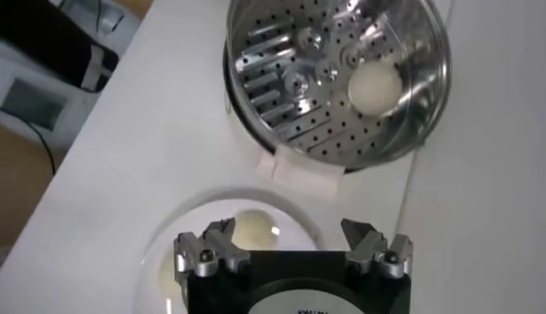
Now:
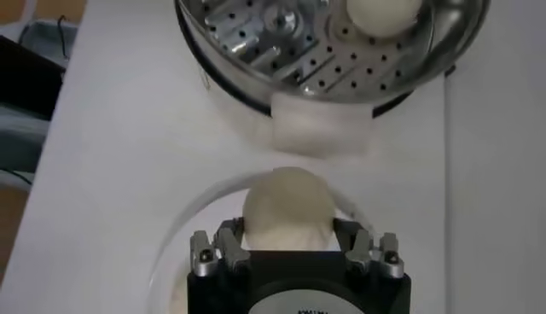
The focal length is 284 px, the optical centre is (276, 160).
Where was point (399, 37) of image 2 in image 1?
[380, 118]
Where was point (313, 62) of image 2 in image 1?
[313, 121]
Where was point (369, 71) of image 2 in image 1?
[352, 137]
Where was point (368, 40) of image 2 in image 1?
[357, 114]
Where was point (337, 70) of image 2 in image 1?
[329, 131]
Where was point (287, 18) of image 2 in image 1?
[303, 85]
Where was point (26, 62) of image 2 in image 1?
[67, 32]
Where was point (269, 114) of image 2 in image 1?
[272, 154]
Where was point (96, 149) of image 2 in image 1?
[125, 136]
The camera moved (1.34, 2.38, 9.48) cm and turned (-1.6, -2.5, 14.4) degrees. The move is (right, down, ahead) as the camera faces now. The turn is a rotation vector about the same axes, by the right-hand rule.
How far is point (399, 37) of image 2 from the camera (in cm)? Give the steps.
Match in image 1: (380, 118)
Lens distortion: small
Without the rotation = (380, 118) rotated by (1.6, 2.5, -14.4) degrees = (380, 82)
Disparity in y = 82 - 37 = 45 px
Pixels from centre = 82 - 160 = -78 px
Depth = (focal length * move down - pixels from centre * move ahead) / disparity = (284 * 2.38 - (-78) * 9.48) / 45 = (675.92 - (-739.44)) / 45 = 1415.36 / 45 = 31.5 cm
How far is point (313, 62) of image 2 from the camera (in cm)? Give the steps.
Match in image 1: (313, 121)
Lens distortion: small
Without the rotation = (313, 121) rotated by (1.6, 2.5, -14.4) degrees = (314, 103)
Disparity in y = 103 - 62 = 41 px
Pixels from centre = 103 - 160 = -57 px
Depth = (focal length * move down - pixels from centre * move ahead) / disparity = (284 * 2.38 - (-57) * 9.48) / 41 = (675.92 - (-540.36)) / 41 = 1216.28 / 41 = 29.7 cm
